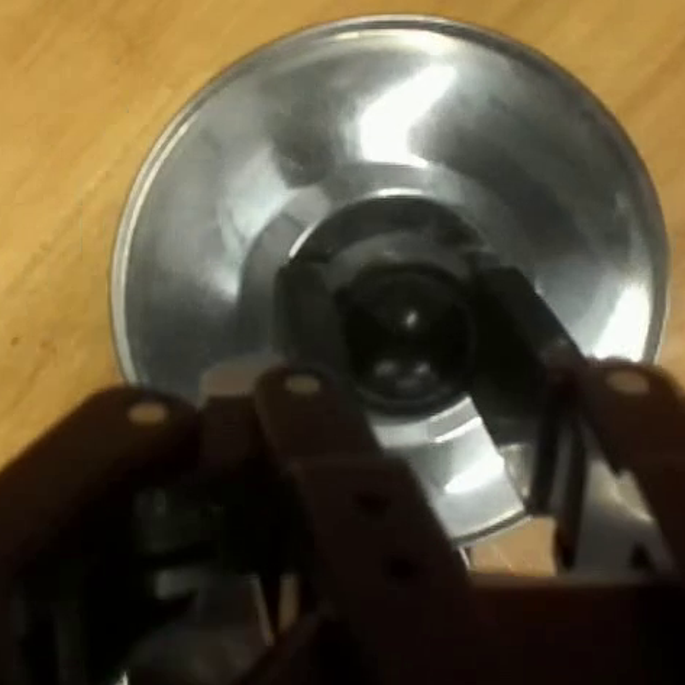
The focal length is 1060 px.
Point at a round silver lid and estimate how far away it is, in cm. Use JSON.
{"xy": [404, 110], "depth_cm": 17.7}
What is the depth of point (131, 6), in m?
0.30
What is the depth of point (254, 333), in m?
0.18
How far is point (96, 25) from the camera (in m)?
0.30
